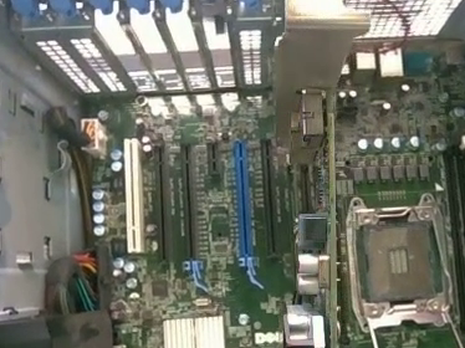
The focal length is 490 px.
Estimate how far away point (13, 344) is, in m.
0.236
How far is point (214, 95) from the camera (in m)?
0.386
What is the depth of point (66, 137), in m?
0.323
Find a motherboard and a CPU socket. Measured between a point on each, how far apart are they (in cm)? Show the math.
Motherboard: pixel (202, 203), depth ≈ 37.7 cm
CPU socket: pixel (400, 277), depth ≈ 37.5 cm
Offset across the image ≈ 16.3 cm
Depth offset = 37.7 - 37.5 = 0.2 cm
Straight-line distance = √(offset across the image² + depth offset²) = √(16.3² + 0.2²) = 16.3 cm
